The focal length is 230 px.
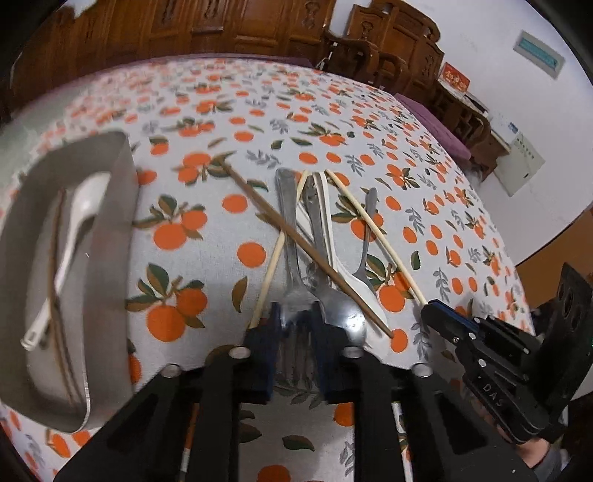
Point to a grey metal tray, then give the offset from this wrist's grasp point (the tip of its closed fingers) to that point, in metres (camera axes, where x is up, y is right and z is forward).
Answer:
(114,237), offset (0.044, -0.116, -0.019)

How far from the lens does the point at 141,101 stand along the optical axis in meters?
0.236

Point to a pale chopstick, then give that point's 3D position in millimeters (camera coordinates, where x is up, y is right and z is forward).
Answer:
(272, 267), at (-11, -17, 163)

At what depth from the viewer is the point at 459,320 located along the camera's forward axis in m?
0.139

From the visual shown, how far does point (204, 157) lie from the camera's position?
201 millimetres

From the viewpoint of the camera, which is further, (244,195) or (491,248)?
(491,248)

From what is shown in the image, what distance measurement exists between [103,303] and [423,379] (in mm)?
151

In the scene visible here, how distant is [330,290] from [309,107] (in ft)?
1.009

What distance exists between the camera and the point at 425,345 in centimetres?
16.3

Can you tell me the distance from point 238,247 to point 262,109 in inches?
9.02

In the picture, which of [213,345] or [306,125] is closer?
[213,345]

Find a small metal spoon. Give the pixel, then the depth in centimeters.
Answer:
(365,241), 19.9 centimeters

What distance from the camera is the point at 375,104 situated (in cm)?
43.1

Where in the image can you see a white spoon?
(70, 244)

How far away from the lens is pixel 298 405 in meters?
0.120

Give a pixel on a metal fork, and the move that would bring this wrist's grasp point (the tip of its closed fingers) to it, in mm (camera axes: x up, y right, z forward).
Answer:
(292, 259), offset (29, -2, 38)

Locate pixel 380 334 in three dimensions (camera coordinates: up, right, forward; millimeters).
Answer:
(-61, 63, 154)

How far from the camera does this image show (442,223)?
0.256m

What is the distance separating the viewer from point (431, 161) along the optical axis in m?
0.348

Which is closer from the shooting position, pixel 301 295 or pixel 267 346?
pixel 267 346

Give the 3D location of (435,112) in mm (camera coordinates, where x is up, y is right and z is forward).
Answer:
(900, 893, 1056)

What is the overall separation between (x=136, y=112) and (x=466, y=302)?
489 millimetres

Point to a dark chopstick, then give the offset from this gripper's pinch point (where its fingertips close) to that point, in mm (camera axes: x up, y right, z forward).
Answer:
[298,239], offset (44, 2, 41)
